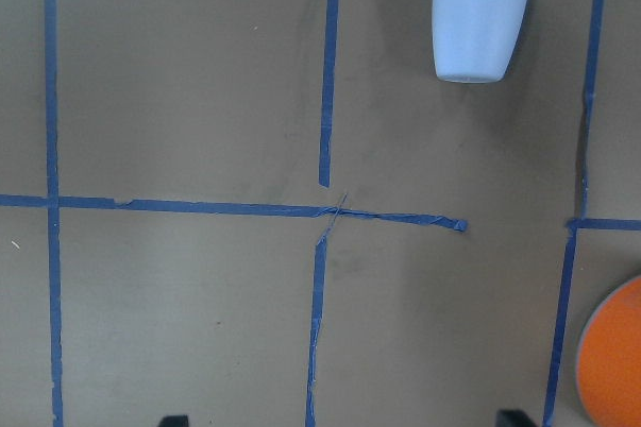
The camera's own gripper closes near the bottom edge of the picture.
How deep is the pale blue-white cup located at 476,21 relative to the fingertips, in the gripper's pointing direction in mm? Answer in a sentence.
The approach depth from the fingertips to the pale blue-white cup located at 476,21 is about 239 millimeters.
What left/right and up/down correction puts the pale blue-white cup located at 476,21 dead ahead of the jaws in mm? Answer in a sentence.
The alignment correction needed for the pale blue-white cup located at 476,21 in the tool frame is 118 millimeters to the right and 205 millimeters up.
